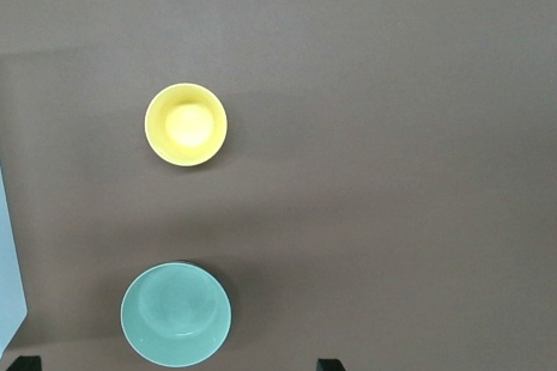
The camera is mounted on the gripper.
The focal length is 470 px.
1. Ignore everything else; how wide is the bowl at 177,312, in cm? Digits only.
12.2
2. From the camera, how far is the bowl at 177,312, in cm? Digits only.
55.0
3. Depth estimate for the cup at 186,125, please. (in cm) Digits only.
50.7
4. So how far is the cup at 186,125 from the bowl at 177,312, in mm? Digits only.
221
